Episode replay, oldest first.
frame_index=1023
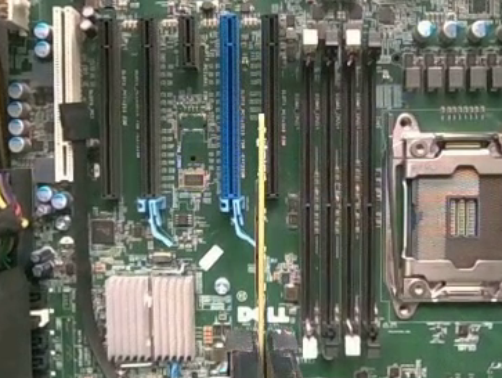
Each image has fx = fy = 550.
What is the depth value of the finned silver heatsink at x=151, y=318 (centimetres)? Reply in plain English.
About 27.6 centimetres from the camera.
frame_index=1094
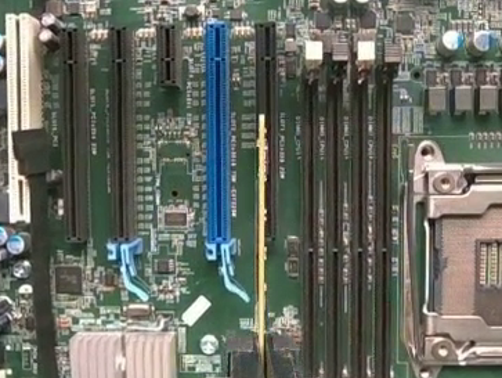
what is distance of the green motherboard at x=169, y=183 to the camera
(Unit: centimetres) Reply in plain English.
Estimated at 23.4 centimetres.
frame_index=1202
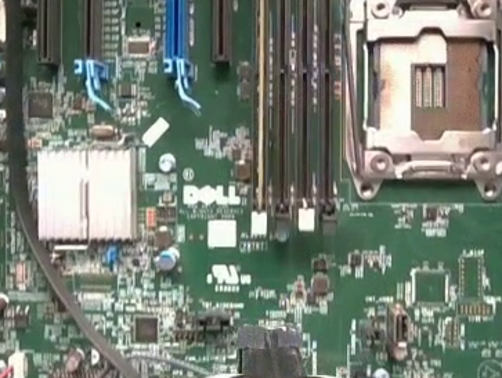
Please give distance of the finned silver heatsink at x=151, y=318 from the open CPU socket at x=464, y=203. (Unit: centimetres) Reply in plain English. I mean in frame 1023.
16.7 centimetres
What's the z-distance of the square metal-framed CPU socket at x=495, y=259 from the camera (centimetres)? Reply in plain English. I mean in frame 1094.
The square metal-framed CPU socket at x=495, y=259 sits about 23.1 centimetres away.
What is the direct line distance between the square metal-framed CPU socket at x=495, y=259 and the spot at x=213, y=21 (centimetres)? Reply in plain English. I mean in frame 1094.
Estimated: 15.6 centimetres.
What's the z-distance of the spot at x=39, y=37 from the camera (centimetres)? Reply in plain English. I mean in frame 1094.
22.0 centimetres, roughly.
